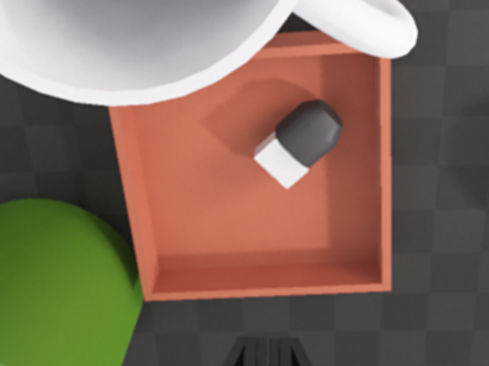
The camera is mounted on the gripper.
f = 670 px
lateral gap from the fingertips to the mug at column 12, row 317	83 mm to the left.
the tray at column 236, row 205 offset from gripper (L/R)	15 mm to the left.
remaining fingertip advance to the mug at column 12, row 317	68 mm.
